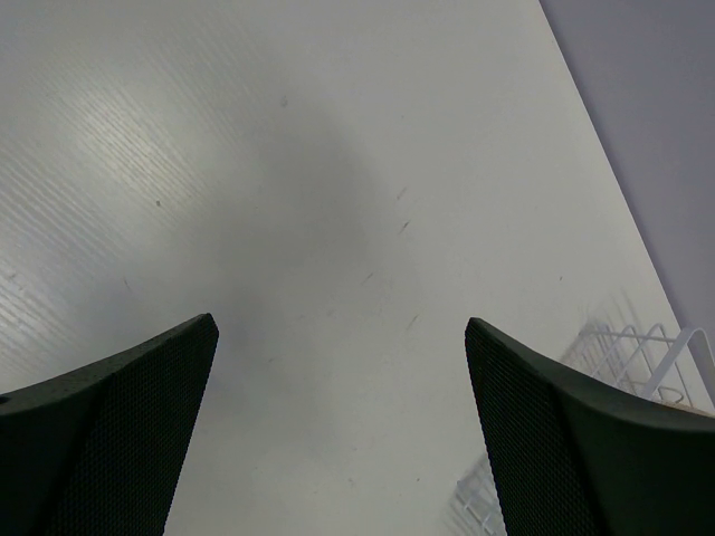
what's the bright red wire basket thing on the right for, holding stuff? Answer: it's white, not red; can't tell its use
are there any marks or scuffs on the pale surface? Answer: yes, there are a few small dark scuffs and specks on it.
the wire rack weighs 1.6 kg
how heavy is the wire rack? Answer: 1.6 kg
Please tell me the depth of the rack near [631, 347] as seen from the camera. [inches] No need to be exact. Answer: 23
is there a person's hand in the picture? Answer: no, no hand in view
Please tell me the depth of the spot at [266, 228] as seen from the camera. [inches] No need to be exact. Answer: 13
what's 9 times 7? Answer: 63
